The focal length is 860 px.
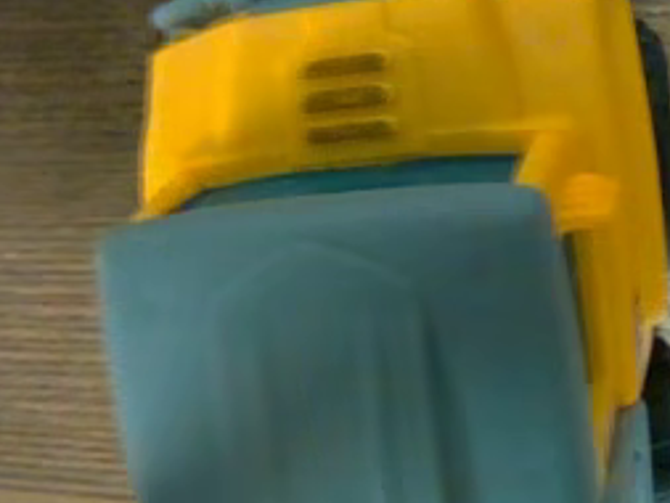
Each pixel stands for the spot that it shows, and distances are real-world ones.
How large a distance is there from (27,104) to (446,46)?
0.093 meters

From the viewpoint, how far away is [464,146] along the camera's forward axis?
71mm

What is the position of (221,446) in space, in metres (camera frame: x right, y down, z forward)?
(-0.009, 0.016, 0.071)

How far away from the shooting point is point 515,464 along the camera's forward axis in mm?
65

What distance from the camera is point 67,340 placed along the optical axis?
0.158m

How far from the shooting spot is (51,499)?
17.0 cm

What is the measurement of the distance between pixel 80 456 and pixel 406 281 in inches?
4.67

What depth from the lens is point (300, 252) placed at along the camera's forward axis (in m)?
0.066

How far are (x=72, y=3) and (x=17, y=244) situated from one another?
43 mm

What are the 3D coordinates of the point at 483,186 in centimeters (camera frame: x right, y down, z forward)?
(1.2, -0.5, 6.5)

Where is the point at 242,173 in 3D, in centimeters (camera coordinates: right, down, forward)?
(-0.8, -0.7, 7.5)

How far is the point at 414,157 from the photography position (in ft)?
0.235

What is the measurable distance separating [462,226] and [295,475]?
2.4 centimetres

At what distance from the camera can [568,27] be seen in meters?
0.076

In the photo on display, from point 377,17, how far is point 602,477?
44 millimetres

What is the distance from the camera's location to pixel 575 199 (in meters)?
0.070

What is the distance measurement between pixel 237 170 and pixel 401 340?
21 mm

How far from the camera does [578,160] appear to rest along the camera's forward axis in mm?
72
